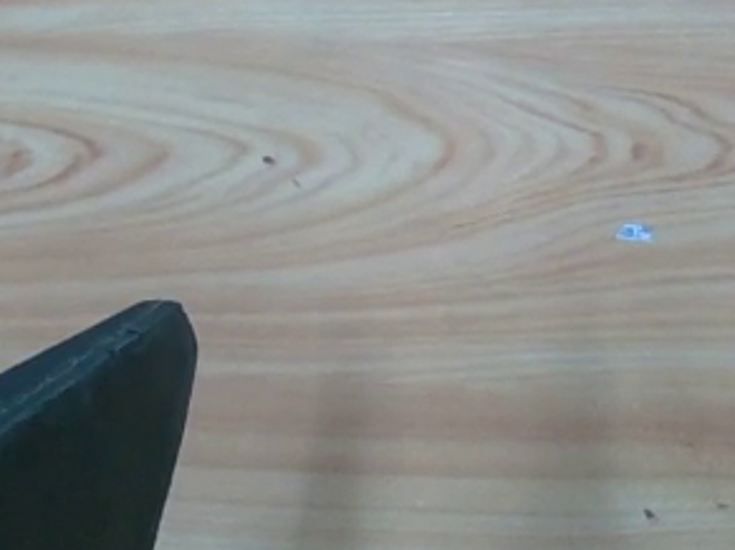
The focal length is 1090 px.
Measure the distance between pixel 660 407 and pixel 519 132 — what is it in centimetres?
7.3

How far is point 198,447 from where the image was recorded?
22.9cm

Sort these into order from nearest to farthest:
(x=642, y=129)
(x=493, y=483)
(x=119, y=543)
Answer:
(x=119, y=543), (x=493, y=483), (x=642, y=129)

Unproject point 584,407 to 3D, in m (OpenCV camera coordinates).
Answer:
(0.044, 0.027, 0.220)

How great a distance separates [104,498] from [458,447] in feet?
0.32

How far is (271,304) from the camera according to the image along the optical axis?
241 millimetres

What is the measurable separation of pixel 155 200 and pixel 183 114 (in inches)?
0.95

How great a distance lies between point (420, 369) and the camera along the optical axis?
229mm

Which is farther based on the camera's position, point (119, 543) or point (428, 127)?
point (428, 127)

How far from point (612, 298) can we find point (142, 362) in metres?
0.11

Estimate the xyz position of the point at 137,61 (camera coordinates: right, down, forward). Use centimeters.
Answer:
(-5.7, -5.4, 27.7)

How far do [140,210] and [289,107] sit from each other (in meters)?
0.04

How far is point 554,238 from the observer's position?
9.36 inches

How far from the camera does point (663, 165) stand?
0.792 ft

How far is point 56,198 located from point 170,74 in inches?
1.62

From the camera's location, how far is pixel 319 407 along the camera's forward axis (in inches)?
9.01

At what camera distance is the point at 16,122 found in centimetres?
27.3

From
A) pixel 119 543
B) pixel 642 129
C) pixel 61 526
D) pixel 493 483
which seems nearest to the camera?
pixel 61 526

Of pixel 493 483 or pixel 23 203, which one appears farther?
pixel 23 203

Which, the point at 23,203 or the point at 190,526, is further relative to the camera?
the point at 23,203

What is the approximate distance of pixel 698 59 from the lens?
253 mm

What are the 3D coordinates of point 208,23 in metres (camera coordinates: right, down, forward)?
(-0.040, -0.064, 0.279)

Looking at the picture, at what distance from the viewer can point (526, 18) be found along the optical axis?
0.872 feet
